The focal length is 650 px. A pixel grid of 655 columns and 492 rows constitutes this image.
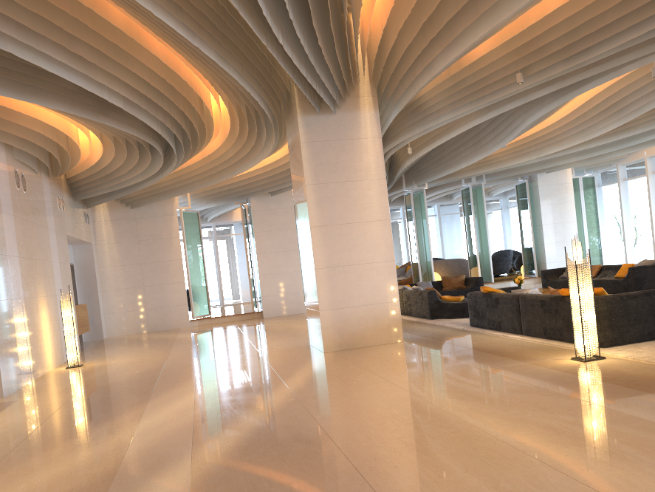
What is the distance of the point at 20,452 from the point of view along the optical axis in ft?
18.0

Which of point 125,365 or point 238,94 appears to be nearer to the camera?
point 238,94

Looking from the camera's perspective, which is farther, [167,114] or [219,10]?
[167,114]

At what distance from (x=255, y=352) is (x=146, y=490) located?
21.9 ft

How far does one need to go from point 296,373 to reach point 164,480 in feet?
12.7

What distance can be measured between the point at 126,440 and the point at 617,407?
391 cm

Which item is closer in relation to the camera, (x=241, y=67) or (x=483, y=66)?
(x=241, y=67)

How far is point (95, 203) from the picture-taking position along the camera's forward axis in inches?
680

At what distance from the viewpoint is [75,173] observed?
587 inches

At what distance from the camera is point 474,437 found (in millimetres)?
4312

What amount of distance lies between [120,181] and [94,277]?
4.49 metres

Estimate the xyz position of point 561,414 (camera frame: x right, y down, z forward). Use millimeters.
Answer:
(1707, 1224, 4645)

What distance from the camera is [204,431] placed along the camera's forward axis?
17.9ft

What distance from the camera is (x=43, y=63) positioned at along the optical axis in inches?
263

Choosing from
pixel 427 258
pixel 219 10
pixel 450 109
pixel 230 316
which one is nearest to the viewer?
pixel 219 10

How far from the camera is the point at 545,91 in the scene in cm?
995

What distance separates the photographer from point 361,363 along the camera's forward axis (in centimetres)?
818

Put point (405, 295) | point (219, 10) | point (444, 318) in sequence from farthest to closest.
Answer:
1. point (405, 295)
2. point (444, 318)
3. point (219, 10)

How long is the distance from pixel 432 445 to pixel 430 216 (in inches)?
960

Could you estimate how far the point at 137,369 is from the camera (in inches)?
407

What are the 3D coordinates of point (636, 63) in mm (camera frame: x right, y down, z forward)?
(4241, -2509, 8962)

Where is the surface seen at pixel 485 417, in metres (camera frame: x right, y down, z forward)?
(1.19, 1.29, 4.82)

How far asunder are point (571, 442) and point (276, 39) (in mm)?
5073
